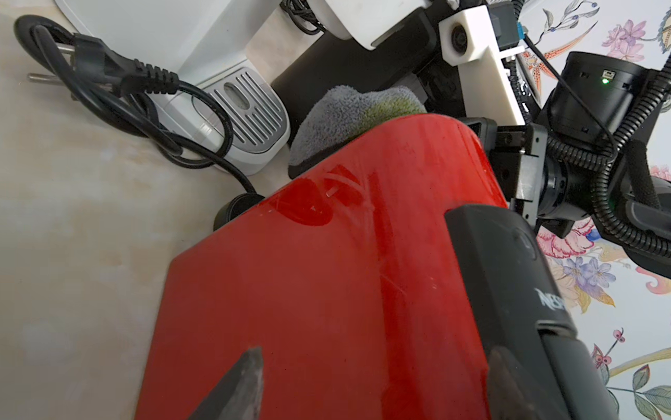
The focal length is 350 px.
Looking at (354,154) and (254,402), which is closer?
(254,402)

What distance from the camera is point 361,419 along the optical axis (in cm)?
12.2

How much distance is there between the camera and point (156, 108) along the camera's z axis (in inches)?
10.70

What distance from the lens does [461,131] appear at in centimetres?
14.9

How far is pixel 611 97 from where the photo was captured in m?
0.221

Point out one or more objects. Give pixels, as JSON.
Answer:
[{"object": "cloth", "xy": [353, 116]}]

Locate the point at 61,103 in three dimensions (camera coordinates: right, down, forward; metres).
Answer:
(-0.171, -0.065, 0.239)

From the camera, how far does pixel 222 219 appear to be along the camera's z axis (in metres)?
0.274

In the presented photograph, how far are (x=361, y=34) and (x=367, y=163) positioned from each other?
12.4 centimetres

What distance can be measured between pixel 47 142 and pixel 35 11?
0.317 ft

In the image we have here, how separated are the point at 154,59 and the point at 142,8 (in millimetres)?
31

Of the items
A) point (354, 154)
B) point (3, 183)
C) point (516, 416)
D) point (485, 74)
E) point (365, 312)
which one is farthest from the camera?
point (485, 74)

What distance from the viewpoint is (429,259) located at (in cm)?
12.4

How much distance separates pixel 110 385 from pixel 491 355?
19.3 centimetres

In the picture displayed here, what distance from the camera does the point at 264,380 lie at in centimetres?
15.8

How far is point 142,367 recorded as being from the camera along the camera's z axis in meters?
0.214

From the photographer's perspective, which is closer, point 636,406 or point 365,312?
point 365,312

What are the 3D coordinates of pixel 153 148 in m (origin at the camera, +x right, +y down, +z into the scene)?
(-0.131, -0.043, 0.271)
